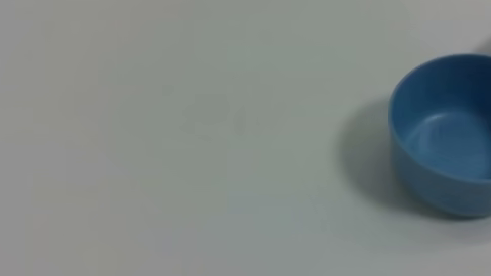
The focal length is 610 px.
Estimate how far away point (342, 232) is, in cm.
42.6
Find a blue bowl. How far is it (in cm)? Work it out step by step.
Location: (478, 123)
Endpoints: (476, 55), (476, 216)
Size in pixels = 216 − 55 = 161 px
Real size ≈ 11.7 cm
Distance from the camera = focal length × real size / size in pixels = 610 × 11.7 / 161 = 44.3 cm
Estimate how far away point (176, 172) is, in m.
0.469
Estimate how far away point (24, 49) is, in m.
0.579
